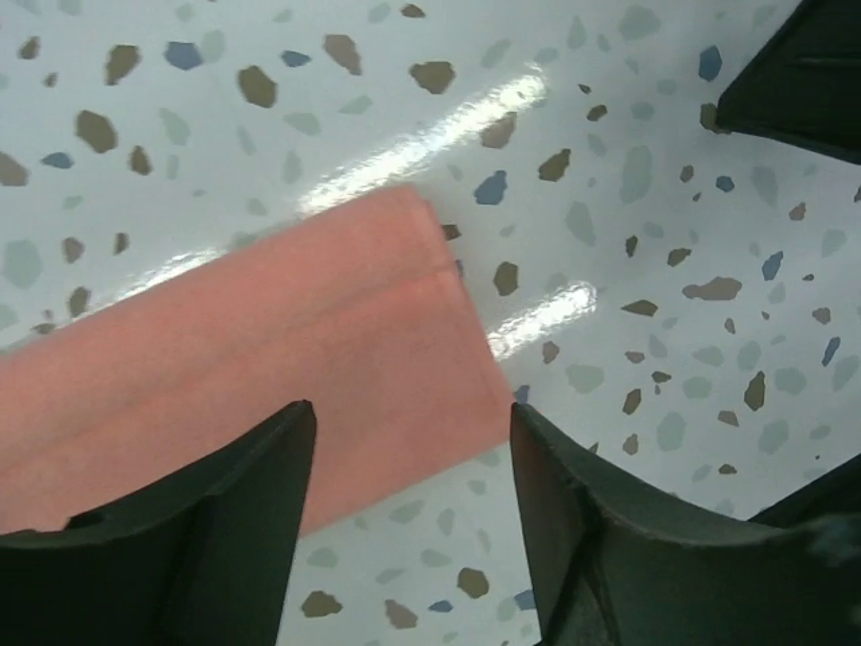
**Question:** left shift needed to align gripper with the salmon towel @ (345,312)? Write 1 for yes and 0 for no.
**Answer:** 1

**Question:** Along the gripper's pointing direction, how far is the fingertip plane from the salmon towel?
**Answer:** About 7.1 cm.

